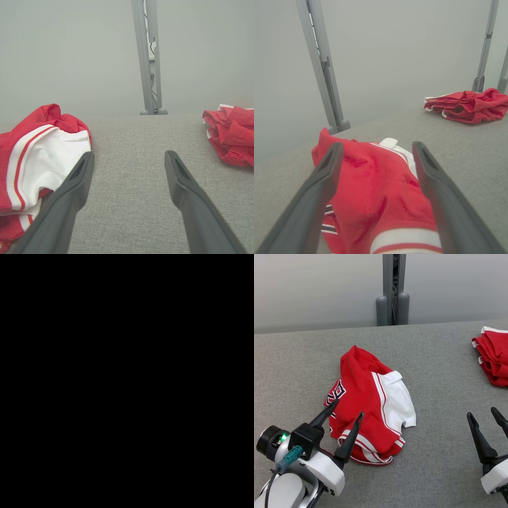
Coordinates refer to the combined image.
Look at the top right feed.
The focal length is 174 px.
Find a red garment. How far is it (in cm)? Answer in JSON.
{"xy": [469, 104], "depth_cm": 36.2}
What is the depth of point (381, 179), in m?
0.169
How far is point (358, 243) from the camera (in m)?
0.148
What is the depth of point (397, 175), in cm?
16.1
